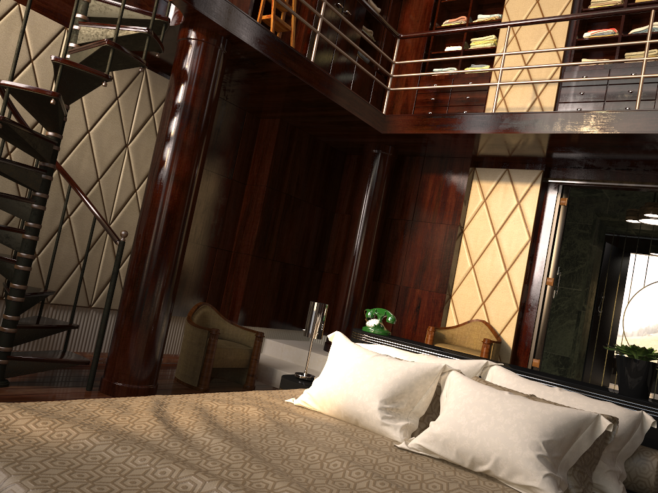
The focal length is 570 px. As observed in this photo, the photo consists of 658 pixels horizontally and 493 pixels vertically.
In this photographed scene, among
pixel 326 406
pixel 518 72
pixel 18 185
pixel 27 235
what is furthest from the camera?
pixel 518 72

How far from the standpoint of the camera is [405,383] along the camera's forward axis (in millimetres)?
1964

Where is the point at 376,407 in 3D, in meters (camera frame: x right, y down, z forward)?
(0.16, 0.54, 1.92)

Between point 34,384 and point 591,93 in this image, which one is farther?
point 591,93

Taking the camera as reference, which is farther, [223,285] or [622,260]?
[622,260]

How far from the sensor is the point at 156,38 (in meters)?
3.09

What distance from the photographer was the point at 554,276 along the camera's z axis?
4700 millimetres

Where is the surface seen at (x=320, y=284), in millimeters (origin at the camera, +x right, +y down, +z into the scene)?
(-87, 383, 5713)

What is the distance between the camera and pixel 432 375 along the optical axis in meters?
1.99

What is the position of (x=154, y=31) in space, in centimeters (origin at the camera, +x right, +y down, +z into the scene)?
(-104, -129, 341)

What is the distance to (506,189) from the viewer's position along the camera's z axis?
4880 mm

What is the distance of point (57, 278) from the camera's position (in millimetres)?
3779

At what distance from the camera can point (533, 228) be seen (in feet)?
15.5

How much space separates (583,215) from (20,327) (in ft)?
17.4

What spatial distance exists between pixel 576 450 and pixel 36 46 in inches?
142

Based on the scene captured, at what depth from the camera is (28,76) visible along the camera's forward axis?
348cm

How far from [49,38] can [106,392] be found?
86.9 inches

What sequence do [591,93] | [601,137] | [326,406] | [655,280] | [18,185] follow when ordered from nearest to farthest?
[326,406]
[18,185]
[601,137]
[591,93]
[655,280]

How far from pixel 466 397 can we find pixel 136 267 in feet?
7.13

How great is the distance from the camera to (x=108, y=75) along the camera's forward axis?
9.29ft

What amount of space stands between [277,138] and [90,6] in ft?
6.73

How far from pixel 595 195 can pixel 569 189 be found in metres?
1.32

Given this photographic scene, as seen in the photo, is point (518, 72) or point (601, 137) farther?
point (518, 72)
